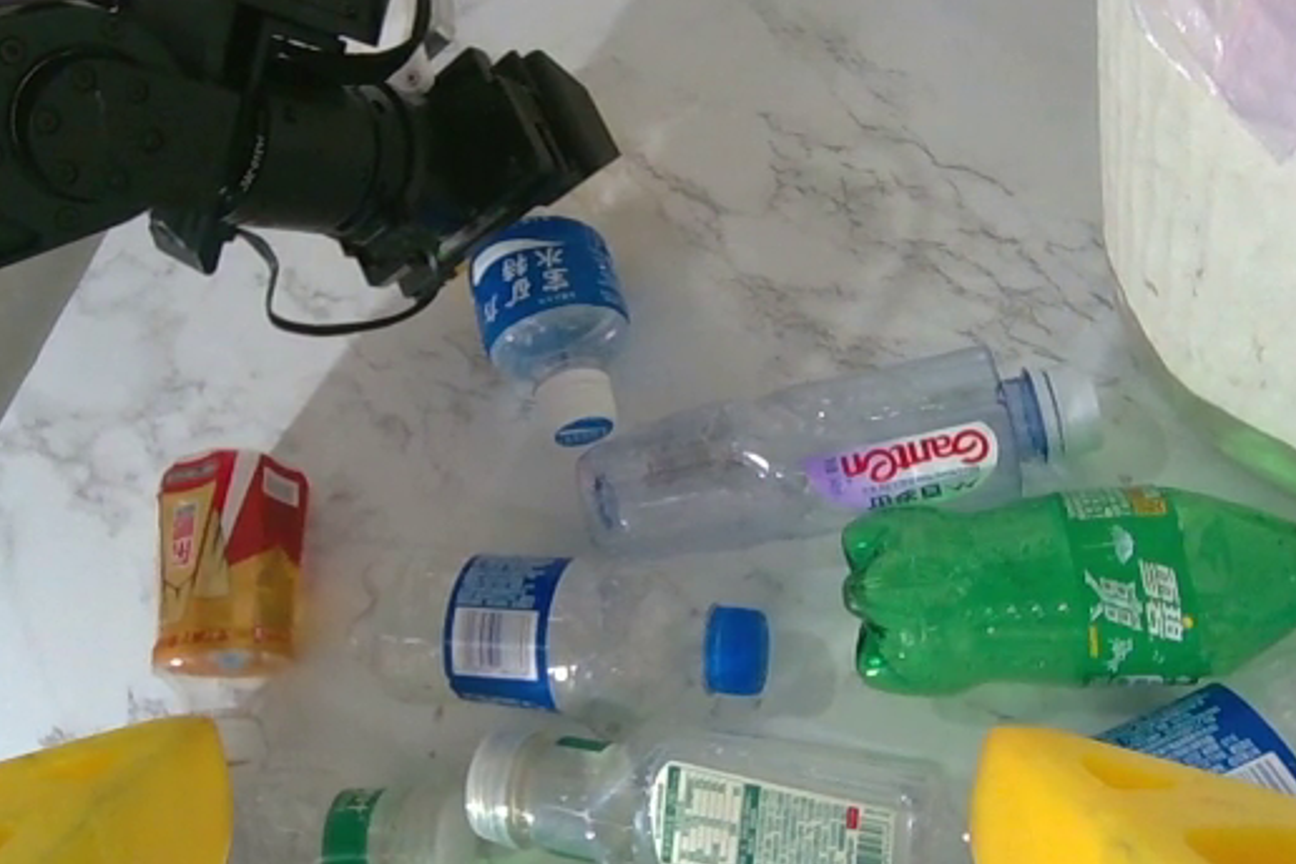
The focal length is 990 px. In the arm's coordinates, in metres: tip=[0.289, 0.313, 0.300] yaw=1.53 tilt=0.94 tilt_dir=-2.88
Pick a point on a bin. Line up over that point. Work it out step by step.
Bin: pixel (1262, 262)
Where the gripper would land: (898, 843)
Error right in the image ≈ 0.105 m
Error up in the image ≈ 0.117 m
Image right, in the arm's axes = (cos(yaw), sin(yaw)) = (cos(1.53), sin(1.53)) = (0.041, 0.999)
Image up, in the arm's axes = (-sin(yaw), cos(yaw)) = (-0.999, 0.041)
Move = error right × image right + error up × image up = 0.105 × (0.041, 0.999) + 0.117 × (-0.999, 0.041) = (-0.113, 0.110) m
Target = tip + move = (0.289, 0.313) + (-0.113, 0.110) = (0.176, 0.423) m
Length of the move = √((-0.113)² + 0.110²) = 0.158 m
Lined up already (within 0.02 m)? 0.158 ≥ 0.02, so no
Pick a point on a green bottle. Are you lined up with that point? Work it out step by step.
Green bottle: pixel (1098, 588)
Where the gripper would land: (898, 843)
Error right in the image ≈ 0.065 m
Error up in the image ≈ 0.067 m
Image right, in the arm's axes = (cos(yaw), sin(yaw)) = (cos(1.53), sin(1.53)) = (0.041, 0.999)
Image up, in the arm's axes = (-sin(yaw), cos(yaw)) = (-0.999, 0.041)
Move = error right × image right + error up × image up = 0.065 × (0.041, 0.999) + 0.067 × (-0.999, 0.041) = (-0.064, 0.068) m
Target = tip + move = (0.289, 0.313) + (-0.064, 0.068) = (0.225, 0.381) m
Length of the move = √((-0.064)² + 0.068²) = 0.093 m
Lined up (within 0.02 m)? 0.093 ≥ 0.02, so no
